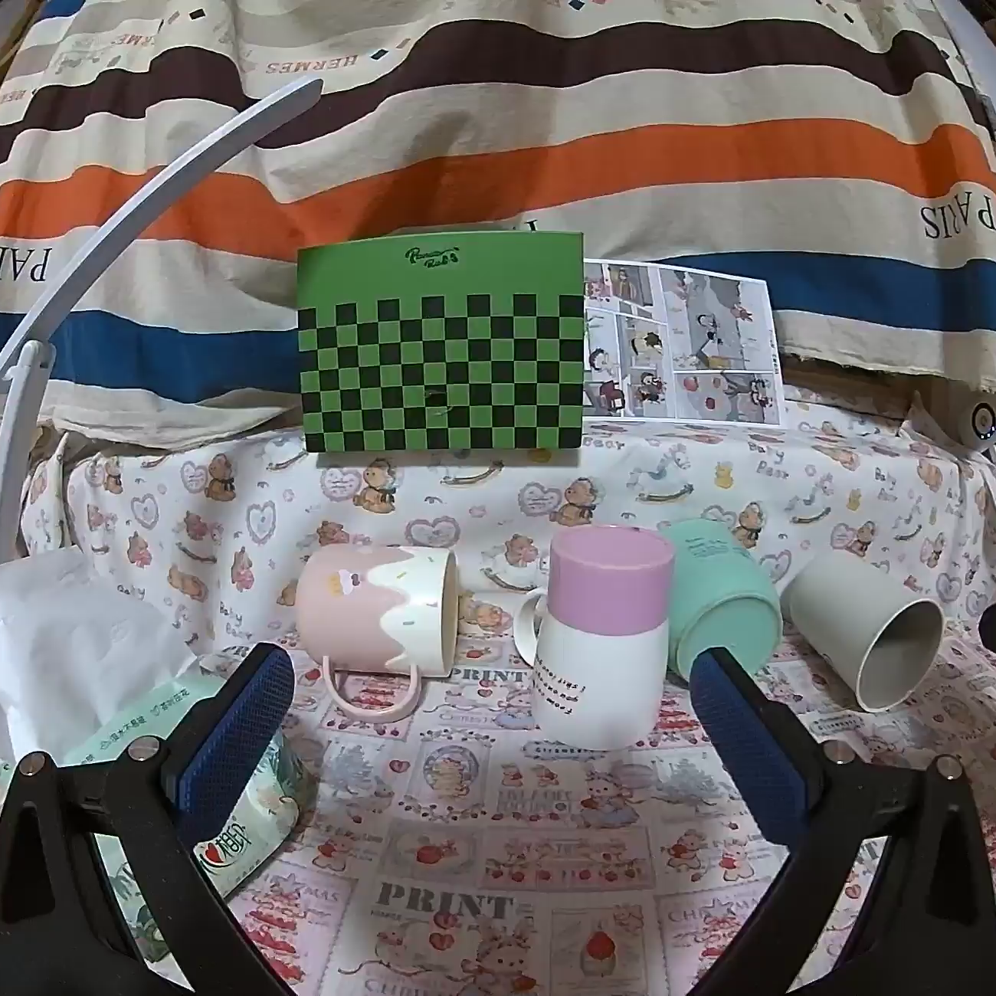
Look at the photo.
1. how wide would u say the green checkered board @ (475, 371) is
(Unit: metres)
0.092 m
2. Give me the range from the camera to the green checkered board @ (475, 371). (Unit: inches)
10.5 in
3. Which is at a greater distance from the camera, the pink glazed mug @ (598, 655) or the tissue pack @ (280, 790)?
the pink glazed mug
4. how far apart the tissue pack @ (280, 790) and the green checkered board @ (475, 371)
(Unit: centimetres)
24.1 cm
